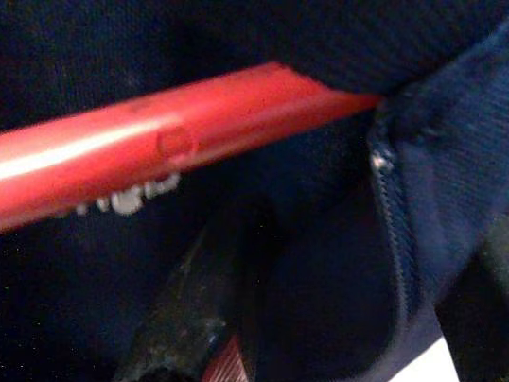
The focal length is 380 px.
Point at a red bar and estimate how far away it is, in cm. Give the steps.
Position in the image: (58, 164)
Edge pixels: (163, 91), (187, 168)
Apparent size = √((187 − 163)² + (168 − 91)²) = 81 px
Physical size ≈ 1.3 cm
Distance = focal length × physical size / apparent size = 380 × 1.3 / 81 = 6.1 cm
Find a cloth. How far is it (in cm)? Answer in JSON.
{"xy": [484, 127], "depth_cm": 5.6}
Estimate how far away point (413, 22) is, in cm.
5.1
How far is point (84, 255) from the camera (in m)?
0.104
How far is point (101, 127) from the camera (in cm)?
6.0
